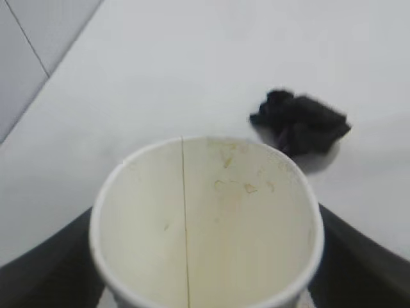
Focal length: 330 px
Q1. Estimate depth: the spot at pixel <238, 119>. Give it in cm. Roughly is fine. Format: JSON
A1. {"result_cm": 39}

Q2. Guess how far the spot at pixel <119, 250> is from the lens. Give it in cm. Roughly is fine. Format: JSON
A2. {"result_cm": 12}

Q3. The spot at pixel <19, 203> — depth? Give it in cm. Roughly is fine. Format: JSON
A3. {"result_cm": 33}

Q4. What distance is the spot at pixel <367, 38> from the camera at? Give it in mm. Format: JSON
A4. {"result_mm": 468}

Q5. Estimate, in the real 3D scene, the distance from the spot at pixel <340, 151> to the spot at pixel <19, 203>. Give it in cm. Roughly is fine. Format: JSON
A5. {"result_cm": 34}

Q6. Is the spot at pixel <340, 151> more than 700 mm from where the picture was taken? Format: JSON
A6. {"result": false}

